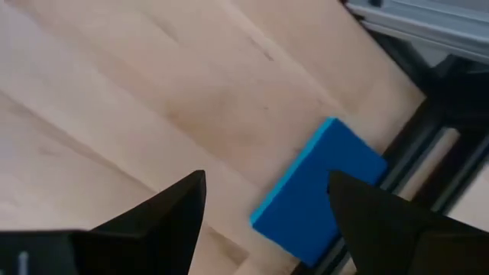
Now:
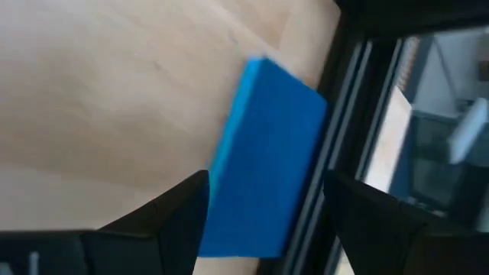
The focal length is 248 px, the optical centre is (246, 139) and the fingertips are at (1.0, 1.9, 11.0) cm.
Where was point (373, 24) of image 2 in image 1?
[451, 113]
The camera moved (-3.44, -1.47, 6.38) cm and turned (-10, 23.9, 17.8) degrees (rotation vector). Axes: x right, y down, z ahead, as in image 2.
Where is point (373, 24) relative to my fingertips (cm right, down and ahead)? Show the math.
In image 1: (451, 113)
Lens distortion: small
With the camera's turn undone = (451, 113) rotated by (10, -23.9, -17.8) degrees = (302, 39)
Parallax in x = 302 - 373 = -71 px
Pixels from centre = 302 - 246 = 56 px
Depth = (focal length · move right - pixels from centre · move ahead) / parallax = (248 · (-3.44) - 56 · 6.38) / (-71) = (-853.12 - 357.28) / (-71) = -1210.4 / (-71) = 17.0 cm
Right of the camera ≈ 8.8 cm
Down from the camera ≈ -8.0 cm
Offset = (right, down, depth) - fingertips = (8.8, -8.0, 17.0) - (1.0, 1.9, 11.0) = (7.8, -9.9, 6.0) cm
Between the fingers? no
